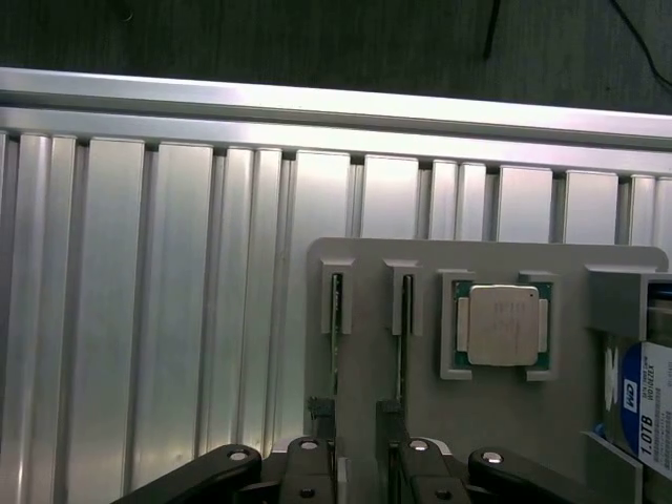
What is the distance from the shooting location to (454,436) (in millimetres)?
231

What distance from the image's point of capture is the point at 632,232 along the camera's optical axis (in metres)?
0.243

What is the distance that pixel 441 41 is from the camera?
1.105 metres

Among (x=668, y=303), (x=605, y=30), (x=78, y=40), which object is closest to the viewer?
(x=668, y=303)

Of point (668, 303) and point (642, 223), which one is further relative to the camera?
point (642, 223)

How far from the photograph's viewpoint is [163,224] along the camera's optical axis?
23.7 centimetres

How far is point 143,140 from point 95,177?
35 mm

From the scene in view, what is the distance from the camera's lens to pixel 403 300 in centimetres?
20.9

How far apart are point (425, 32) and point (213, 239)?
1.096 meters

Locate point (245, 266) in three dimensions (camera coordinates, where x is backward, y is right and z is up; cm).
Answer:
(-23.9, -5.2, -0.5)

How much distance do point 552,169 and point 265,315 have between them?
0.190 meters

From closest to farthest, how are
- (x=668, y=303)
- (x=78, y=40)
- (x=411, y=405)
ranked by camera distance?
(x=668, y=303) → (x=411, y=405) → (x=78, y=40)

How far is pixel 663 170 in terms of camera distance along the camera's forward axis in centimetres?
24.4

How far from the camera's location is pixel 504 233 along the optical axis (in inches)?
9.47

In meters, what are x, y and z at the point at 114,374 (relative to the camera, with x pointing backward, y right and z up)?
(-0.235, -0.126, -0.068)

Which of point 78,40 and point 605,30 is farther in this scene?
point 605,30

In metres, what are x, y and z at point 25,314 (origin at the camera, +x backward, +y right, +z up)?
(-0.235, -0.178, -0.033)

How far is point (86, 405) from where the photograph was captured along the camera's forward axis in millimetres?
235

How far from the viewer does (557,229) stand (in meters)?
0.248

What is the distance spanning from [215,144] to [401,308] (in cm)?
14.0

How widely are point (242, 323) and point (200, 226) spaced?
61 millimetres

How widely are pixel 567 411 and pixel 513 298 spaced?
0.253 ft

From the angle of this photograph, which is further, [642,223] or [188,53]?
[188,53]
